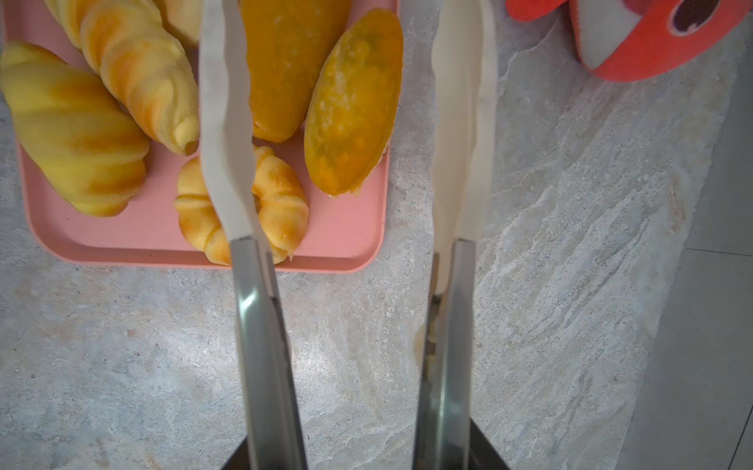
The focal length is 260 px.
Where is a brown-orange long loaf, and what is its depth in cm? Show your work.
Position in the image: (354, 101)
Edge pixels: (313, 91), (396, 111)
Size in pixels = √((396 − 313)² + (111 − 91)²) = 85 px
Actual size ≈ 5.7 cm
Depth = focal length × actual size / size in pixels = 260 × 5.7 / 85 = 17.4 cm
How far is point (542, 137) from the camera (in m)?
0.24
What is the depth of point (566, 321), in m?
0.28
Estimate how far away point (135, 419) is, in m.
0.24
